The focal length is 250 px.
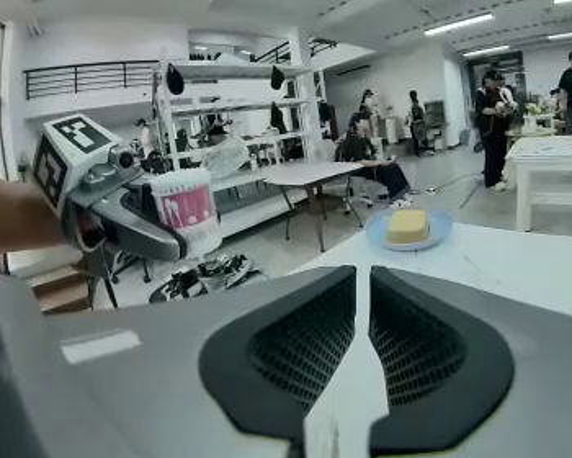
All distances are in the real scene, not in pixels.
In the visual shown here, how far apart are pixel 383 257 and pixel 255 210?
257.5cm

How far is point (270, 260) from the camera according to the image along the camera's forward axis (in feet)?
7.621

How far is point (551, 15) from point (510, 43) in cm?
111.6

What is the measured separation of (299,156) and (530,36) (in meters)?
5.702

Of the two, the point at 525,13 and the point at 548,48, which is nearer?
the point at 525,13

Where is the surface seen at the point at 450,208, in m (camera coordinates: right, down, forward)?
(1.679, -0.125, 2.217)

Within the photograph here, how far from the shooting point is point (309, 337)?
8.3 centimetres

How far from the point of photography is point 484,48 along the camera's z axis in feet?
10.192

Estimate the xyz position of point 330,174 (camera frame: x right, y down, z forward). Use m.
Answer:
(0.366, -0.451, 2.038)

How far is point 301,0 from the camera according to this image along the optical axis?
99.98 inches

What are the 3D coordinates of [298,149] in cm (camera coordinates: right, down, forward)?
(16.6, -129.9, 403.0)

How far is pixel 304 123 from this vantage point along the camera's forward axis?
11.822 feet

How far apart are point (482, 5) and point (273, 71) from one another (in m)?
3.951

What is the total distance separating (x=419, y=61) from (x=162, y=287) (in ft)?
17.748

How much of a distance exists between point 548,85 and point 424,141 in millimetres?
3273

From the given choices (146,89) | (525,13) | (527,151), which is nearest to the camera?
(527,151)

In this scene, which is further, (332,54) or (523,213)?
(332,54)

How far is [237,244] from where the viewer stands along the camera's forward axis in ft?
9.153

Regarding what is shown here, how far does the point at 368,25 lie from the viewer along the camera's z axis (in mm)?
3306

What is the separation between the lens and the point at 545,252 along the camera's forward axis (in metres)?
0.364

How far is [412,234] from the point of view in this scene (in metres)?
0.563

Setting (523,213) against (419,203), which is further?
(419,203)

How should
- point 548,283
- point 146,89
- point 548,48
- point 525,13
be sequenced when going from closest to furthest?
point 548,283, point 525,13, point 548,48, point 146,89
